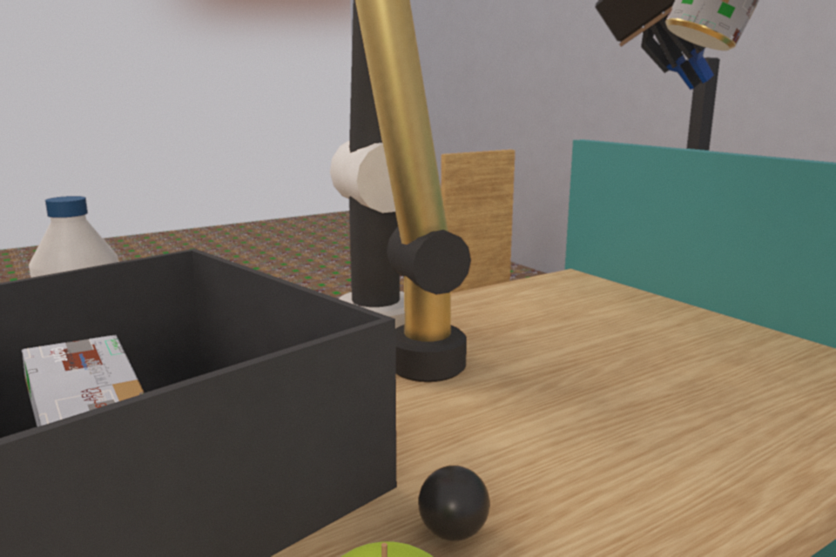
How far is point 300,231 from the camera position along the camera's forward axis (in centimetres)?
487.6

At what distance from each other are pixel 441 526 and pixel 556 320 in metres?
0.426

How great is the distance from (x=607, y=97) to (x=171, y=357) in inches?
120.60

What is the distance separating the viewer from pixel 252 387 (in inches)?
14.06

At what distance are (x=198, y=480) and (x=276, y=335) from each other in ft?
0.600

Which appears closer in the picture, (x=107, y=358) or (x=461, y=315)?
(x=107, y=358)

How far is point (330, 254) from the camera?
4.238m

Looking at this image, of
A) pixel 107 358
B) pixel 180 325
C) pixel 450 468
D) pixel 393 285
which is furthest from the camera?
pixel 393 285

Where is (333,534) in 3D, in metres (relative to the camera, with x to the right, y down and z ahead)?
(-0.050, 0.154, 0.408)

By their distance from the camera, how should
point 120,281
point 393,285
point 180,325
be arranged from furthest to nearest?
point 393,285, point 180,325, point 120,281

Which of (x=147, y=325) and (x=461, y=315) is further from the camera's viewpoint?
(x=461, y=315)

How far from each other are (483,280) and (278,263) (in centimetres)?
142.3

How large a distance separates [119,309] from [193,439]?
0.860 ft

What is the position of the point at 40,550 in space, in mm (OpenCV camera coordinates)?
(-164, 118, 295)

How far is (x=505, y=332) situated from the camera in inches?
29.13

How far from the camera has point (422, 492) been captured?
39.7cm

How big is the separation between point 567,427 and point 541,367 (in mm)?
117

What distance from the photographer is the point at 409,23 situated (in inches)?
21.12

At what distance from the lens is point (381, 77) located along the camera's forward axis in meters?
0.544

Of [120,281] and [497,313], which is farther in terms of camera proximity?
[497,313]

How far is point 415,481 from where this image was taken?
46.3 centimetres

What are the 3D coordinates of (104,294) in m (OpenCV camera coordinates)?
(-0.252, 0.013, 0.546)

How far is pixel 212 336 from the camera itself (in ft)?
1.953
